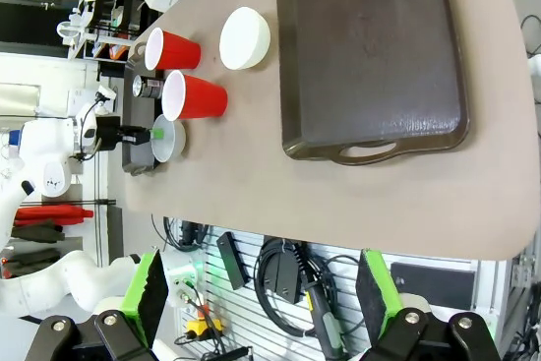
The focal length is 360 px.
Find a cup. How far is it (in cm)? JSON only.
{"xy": [189, 96], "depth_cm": 64.0}
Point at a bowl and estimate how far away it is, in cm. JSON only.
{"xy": [246, 35], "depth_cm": 59.2}
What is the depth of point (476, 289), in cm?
43.9
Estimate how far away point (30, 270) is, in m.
3.288
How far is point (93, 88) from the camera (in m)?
3.824
